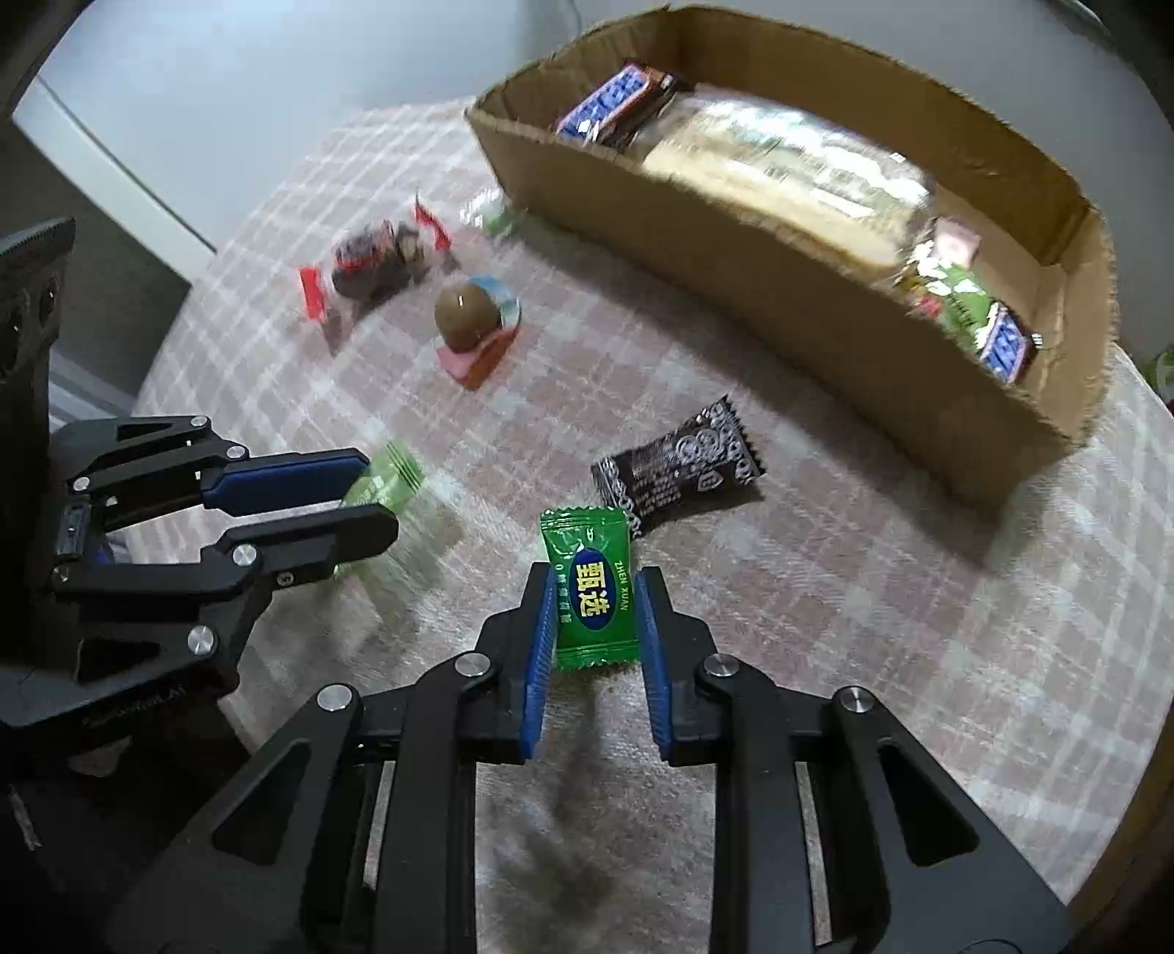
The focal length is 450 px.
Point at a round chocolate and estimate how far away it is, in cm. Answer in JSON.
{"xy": [467, 312], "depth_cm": 17.1}
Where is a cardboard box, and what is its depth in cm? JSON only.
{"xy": [833, 336], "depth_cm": 11.4}
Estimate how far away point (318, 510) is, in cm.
15.8
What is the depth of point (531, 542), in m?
0.150
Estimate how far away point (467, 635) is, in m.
0.143
